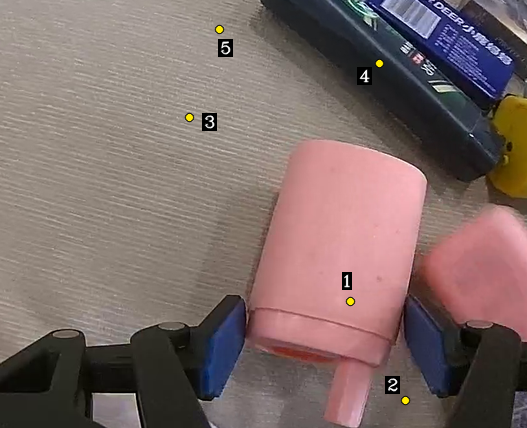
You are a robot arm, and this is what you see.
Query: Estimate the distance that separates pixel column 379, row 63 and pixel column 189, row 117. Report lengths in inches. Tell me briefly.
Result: 3.4 in
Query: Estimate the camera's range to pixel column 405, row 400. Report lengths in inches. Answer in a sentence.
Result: Its depth is about 7.2 in.
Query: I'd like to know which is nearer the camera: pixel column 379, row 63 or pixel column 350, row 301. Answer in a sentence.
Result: Pixel column 350, row 301 is closest.
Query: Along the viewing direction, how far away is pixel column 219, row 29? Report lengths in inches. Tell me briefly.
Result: Depth: 8.3 in.
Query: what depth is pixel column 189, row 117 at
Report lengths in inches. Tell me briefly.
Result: 7.8 in from the camera.
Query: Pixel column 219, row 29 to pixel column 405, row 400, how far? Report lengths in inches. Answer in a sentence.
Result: I get 7.2 in.
